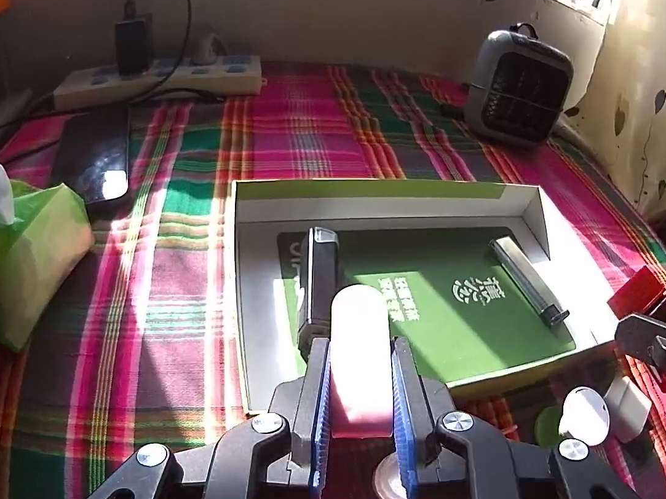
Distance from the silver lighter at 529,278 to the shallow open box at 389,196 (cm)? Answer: 11.4 cm.
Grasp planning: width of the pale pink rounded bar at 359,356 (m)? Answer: 0.018 m.
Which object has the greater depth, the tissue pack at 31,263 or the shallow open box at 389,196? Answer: The shallow open box.
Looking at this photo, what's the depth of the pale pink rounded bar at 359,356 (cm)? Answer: 11.2 cm.
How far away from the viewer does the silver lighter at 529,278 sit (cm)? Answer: 24.6 cm.
